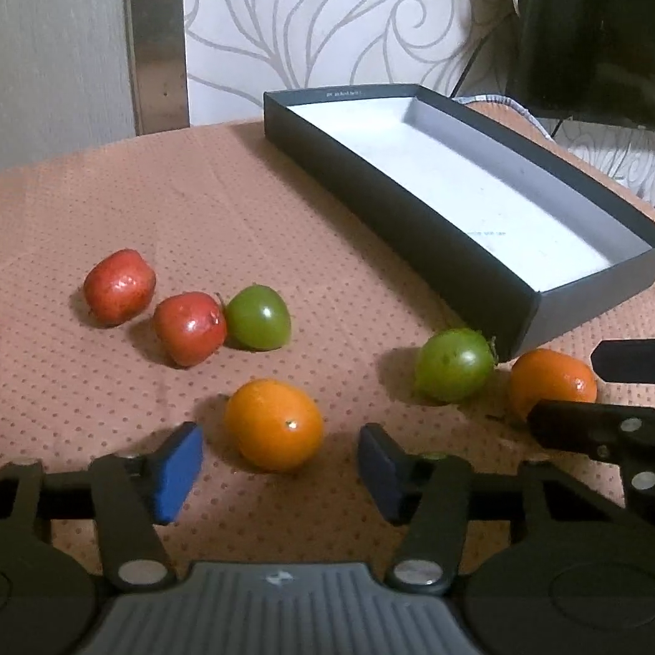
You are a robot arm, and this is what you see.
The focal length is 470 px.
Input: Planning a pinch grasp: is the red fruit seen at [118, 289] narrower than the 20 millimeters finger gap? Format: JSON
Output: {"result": false}
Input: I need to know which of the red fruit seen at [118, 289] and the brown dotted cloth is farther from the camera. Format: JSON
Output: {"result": "brown dotted cloth"}
